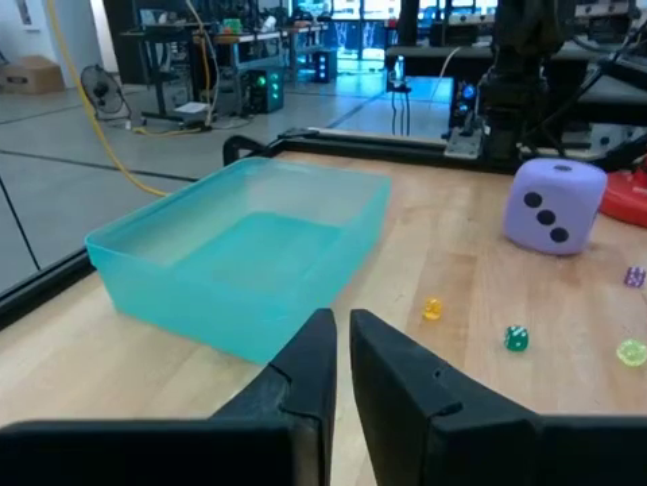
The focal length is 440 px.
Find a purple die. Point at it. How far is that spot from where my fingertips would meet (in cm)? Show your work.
Where the fingertips would meet: pixel (341, 323), depth ≈ 11.0 cm
Purple die: pixel (560, 186), depth ≈ 41.2 cm
Ahead = object depth − fingertip depth = 41.2 − 11.0 = 30.2 cm
Right of the fingertips ≈ 23.6 cm
Down from the fingertips ≈ -7.6 cm
Distance = √(ahead² + right² + down²) = √(30.2² + 23.6² + (-7.6)²) = 39.1 cm
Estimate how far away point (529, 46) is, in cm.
54.1
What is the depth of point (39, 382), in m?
0.299
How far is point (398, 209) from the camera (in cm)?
54.8
